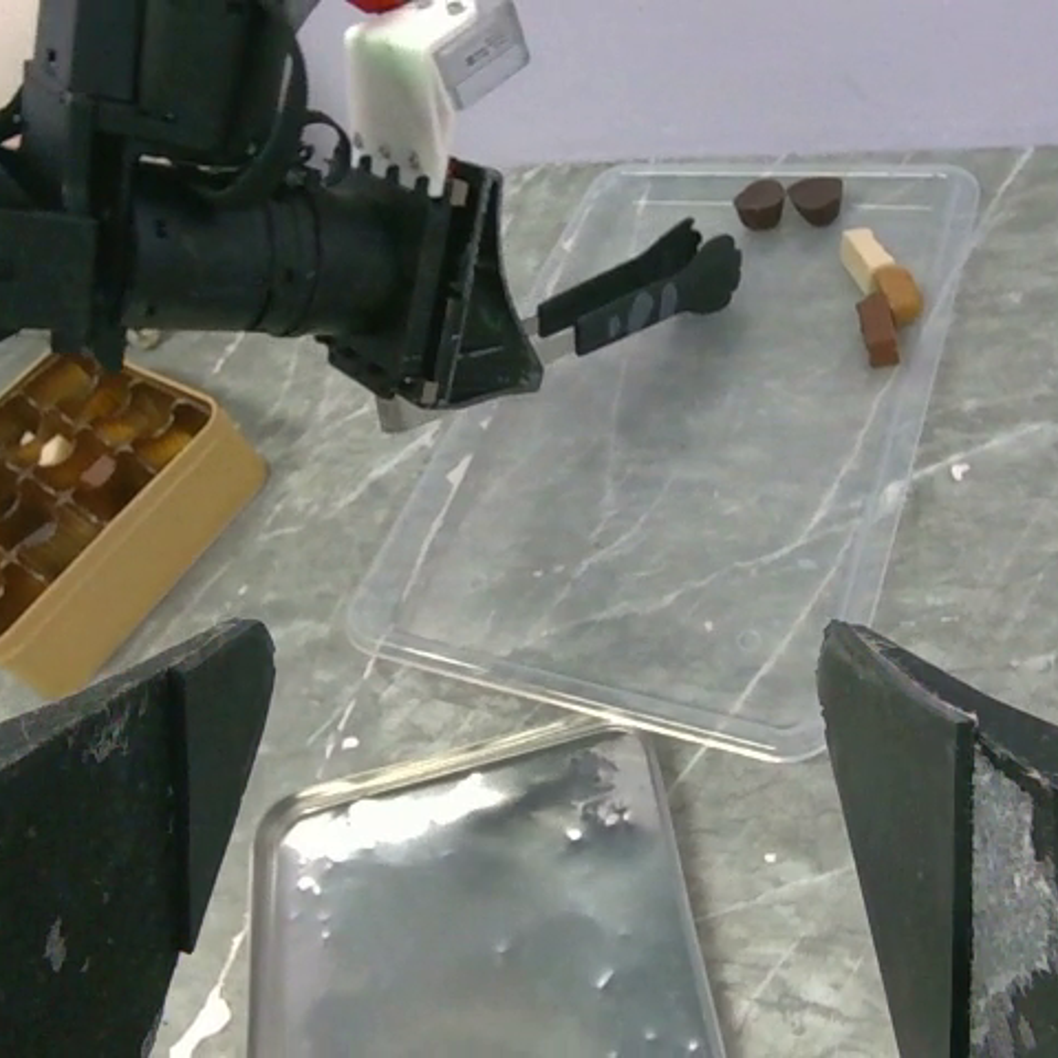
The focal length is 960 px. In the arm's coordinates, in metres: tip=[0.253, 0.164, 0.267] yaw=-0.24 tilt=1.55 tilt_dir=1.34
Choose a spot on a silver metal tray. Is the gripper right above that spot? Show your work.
Silver metal tray: pixel (474, 909)
Going straight down, the gripper lands at: (766, 1006)
Error right in the picture ≈ -0.113 m
Error up in the picture ≈ 0.042 m
Picture right, in the arm's axes = (cos(yaw), sin(yaw)) = (cos(-0.24), sin(-0.24)) = (0.971, -0.238)
Picture up, in the arm's axes = (-sin(yaw), cos(yaw)) = (0.238, 0.971)
Move = error right × picture right + error up × picture up = -0.113 × (0.971, -0.238) + 0.042 × (0.238, 0.971) = (-0.100, 0.068) m
Goal = tip + move = (0.253, 0.164) + (-0.100, 0.068) = (0.153, 0.232) m
Distance to move = √((-0.100)² + 0.068²) = 0.121 m
Lined up (within 0.02 m)? 0.121 ≥ 0.02, so no
